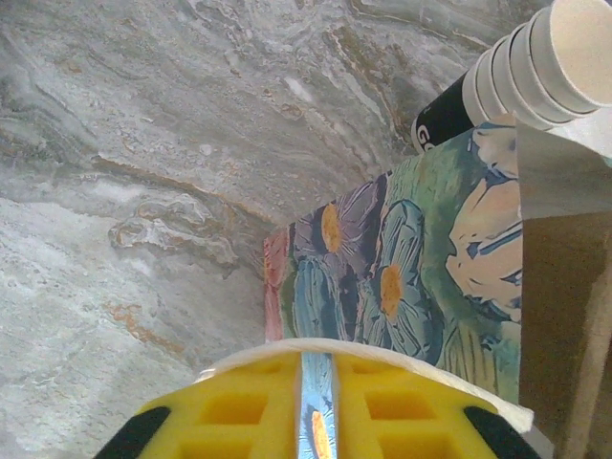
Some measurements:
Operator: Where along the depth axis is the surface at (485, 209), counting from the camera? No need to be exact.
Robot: Roughly 9 cm from the viewpoint.
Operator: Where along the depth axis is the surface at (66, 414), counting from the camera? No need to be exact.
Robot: Roughly 27 cm from the viewpoint.
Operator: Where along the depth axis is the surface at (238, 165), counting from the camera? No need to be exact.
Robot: Roughly 34 cm from the viewpoint.
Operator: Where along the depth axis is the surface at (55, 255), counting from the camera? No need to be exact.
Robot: Roughly 29 cm from the viewpoint.
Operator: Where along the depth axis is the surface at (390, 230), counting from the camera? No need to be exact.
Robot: Roughly 13 cm from the viewpoint.
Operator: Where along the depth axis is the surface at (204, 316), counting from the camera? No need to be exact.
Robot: Roughly 32 cm from the viewpoint.
